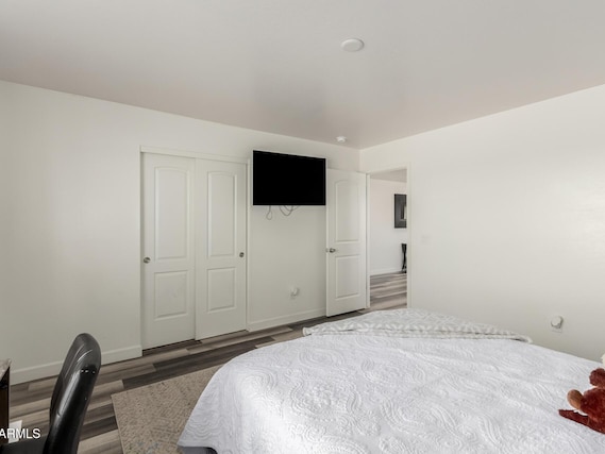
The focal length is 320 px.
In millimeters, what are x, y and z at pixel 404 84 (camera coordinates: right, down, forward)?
(813, -1133, 2530)

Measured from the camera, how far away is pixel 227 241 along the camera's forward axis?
3.72 meters

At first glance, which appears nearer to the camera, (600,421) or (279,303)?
(600,421)

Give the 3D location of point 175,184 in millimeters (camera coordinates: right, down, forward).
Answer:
(-1346, -452, 3407)

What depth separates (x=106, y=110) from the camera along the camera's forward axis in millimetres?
2960

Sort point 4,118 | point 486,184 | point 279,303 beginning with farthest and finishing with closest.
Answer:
1. point 279,303
2. point 486,184
3. point 4,118

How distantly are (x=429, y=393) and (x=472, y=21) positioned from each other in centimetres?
191

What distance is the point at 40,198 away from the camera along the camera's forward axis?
2691mm

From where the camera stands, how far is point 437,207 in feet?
12.3

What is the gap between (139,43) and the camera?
1.98 meters

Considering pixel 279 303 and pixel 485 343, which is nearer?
pixel 485 343

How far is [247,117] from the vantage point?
3363 millimetres

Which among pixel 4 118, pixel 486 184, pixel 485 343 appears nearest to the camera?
pixel 485 343

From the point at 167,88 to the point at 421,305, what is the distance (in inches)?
140

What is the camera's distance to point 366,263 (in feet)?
15.7

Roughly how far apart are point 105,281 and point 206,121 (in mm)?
1910

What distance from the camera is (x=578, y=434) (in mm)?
1067

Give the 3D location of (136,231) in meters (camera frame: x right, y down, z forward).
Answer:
(-1.61, 0.04, 3.12)

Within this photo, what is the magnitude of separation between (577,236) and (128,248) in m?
4.02

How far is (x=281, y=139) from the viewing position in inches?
159

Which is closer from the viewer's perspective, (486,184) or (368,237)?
(486,184)

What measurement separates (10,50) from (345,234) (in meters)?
3.73

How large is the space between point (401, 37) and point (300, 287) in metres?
3.13
